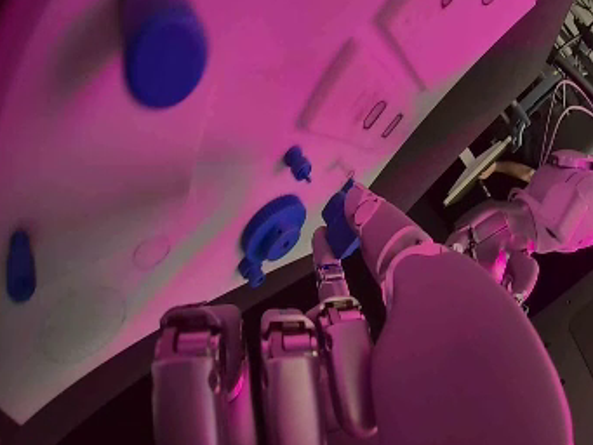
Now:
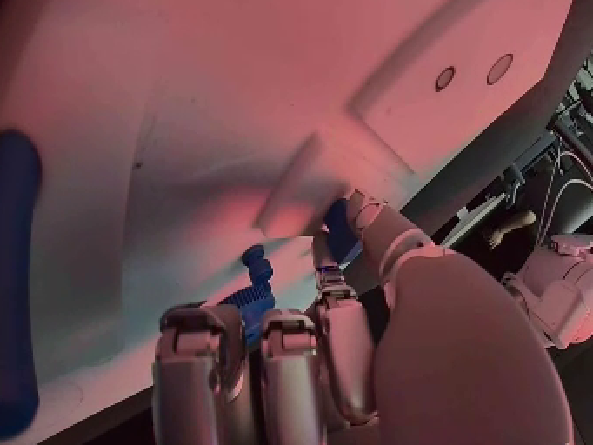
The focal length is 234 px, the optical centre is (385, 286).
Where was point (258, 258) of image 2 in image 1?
[298, 156]
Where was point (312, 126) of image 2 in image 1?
[348, 32]
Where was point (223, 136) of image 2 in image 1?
[287, 30]
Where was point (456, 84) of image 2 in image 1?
[457, 2]
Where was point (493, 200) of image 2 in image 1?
[498, 145]
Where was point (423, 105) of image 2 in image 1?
[432, 19]
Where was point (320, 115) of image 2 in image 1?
[355, 24]
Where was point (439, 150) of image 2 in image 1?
[446, 68]
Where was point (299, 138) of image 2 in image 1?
[339, 41]
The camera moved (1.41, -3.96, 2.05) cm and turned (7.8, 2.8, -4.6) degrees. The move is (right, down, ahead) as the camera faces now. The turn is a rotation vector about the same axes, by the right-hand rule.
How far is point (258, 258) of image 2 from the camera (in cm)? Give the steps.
In image 1: (298, 156)
Lens distortion: too large to triangulate
Depth by eye ≈ 12.0 cm
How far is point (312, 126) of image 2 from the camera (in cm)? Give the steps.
In image 1: (348, 32)
Lens distortion: too large to triangulate
Depth by eye ≈ 8.3 cm
